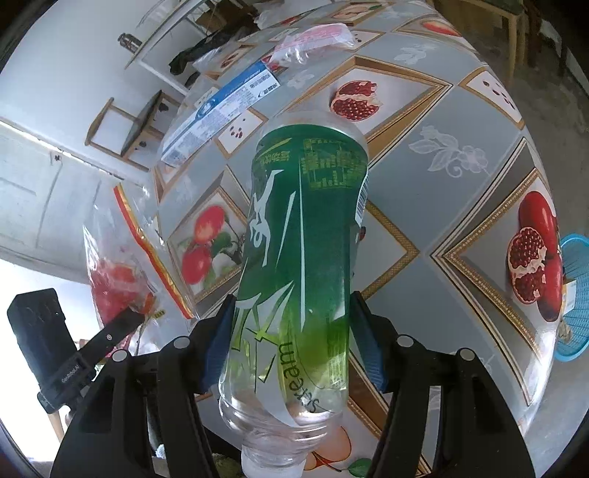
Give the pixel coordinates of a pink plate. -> No pink plate visible
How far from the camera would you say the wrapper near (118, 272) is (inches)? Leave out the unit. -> 5.2
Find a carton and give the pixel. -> (221, 110)
